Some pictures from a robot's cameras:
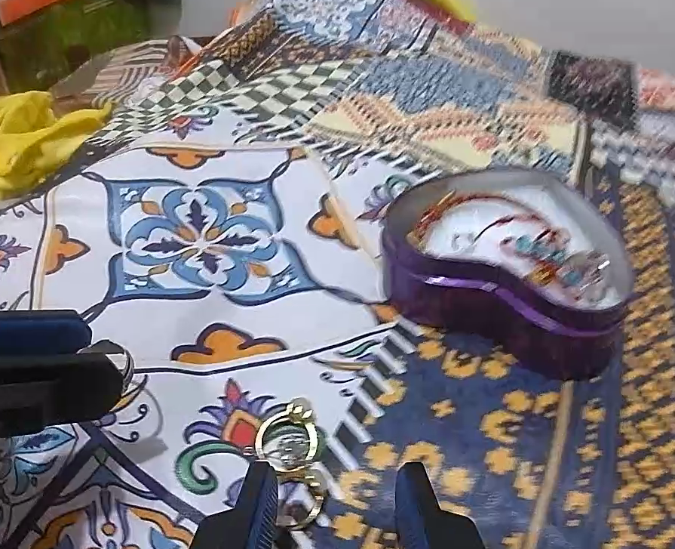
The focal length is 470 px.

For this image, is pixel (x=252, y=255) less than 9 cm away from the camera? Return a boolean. False
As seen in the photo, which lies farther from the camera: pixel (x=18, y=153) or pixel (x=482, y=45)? Pixel (x=482, y=45)
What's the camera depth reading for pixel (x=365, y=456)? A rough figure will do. 14 cm
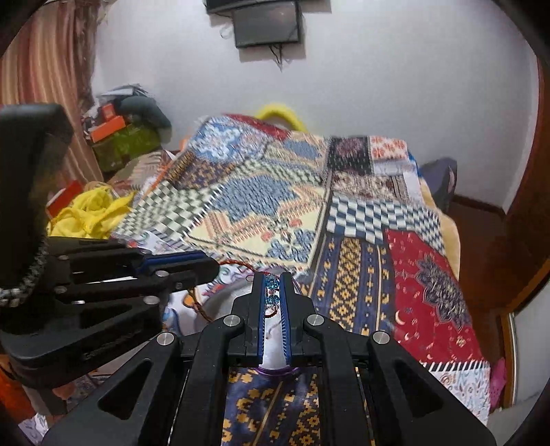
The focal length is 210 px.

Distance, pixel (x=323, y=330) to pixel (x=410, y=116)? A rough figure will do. 144 cm
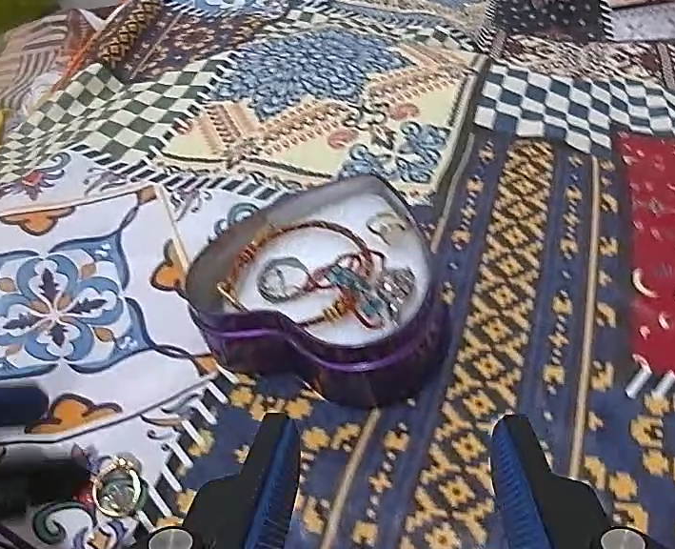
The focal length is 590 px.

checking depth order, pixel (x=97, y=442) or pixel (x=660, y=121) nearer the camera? Pixel (x=97, y=442)
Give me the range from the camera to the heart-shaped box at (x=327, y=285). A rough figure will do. 23 cm
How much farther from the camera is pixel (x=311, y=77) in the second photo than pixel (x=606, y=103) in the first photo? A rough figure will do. 45 cm
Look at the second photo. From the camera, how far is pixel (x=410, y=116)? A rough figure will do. 96 cm
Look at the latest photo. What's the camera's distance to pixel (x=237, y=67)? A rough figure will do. 40 cm
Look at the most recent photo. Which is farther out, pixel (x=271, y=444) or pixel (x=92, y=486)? Pixel (x=92, y=486)
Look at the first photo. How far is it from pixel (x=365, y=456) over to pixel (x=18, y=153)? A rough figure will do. 56 cm
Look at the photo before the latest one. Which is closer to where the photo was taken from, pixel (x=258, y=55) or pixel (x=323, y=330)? Pixel (x=323, y=330)
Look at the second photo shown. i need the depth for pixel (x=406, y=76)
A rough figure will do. 80 cm
